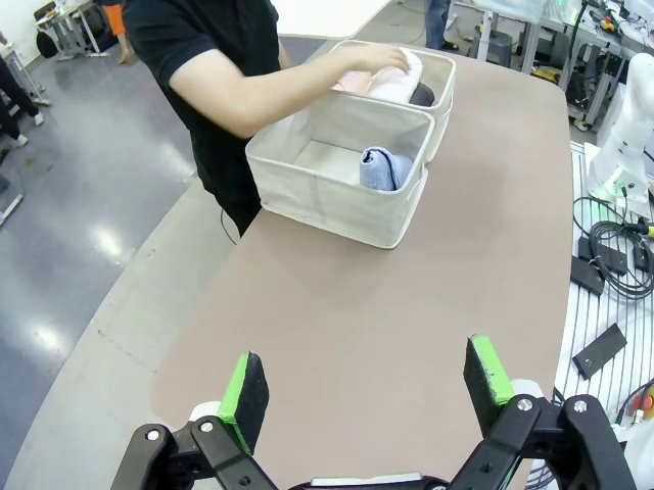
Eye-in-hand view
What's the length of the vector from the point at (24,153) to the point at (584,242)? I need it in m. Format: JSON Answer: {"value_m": 3.928}
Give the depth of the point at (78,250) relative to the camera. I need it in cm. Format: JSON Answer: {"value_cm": 183.4}
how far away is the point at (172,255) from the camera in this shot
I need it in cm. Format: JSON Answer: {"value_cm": 174.2}
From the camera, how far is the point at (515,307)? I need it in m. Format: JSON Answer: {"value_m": 0.554}
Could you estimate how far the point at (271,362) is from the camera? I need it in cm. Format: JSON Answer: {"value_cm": 54.1}
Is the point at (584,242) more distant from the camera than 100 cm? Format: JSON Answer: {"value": false}
